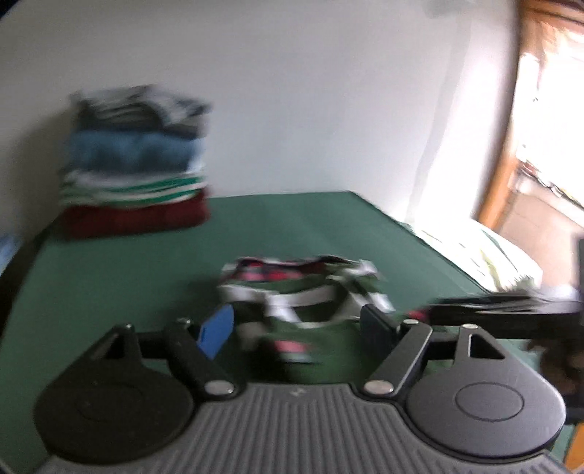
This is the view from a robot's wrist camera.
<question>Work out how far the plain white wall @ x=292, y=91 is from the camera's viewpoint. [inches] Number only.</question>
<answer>22.1</answer>
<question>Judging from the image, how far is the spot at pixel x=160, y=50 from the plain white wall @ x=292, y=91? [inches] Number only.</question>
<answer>12.3</answer>
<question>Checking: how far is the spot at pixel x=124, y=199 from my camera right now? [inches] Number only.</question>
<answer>14.2</answer>
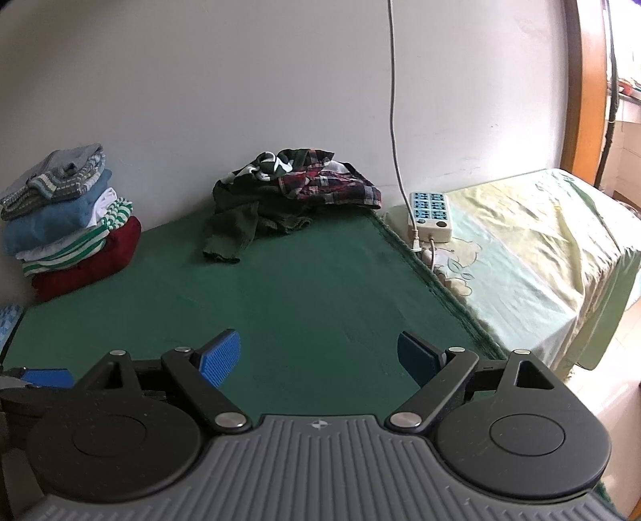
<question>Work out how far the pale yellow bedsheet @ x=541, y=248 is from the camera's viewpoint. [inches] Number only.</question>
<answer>19.3</answer>
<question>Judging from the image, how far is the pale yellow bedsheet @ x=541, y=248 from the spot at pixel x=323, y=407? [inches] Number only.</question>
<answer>21.2</answer>
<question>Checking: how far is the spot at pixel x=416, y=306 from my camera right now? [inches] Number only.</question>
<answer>11.7</answer>
